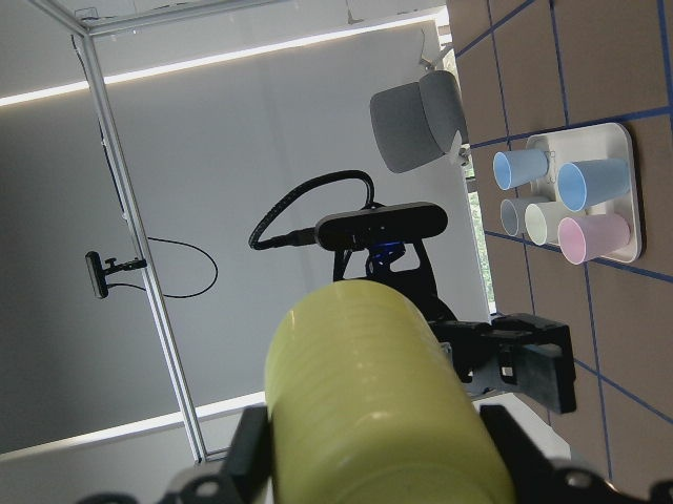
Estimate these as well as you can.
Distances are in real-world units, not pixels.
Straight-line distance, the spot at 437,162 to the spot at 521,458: 247 centimetres.
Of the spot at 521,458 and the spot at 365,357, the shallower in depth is the spot at 521,458.
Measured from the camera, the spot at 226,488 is 11 centimetres away.
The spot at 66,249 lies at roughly 253 centimetres from the camera.
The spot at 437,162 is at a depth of 250 centimetres.
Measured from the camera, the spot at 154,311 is 124 centimetres away.
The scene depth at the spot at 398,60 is 243 centimetres.
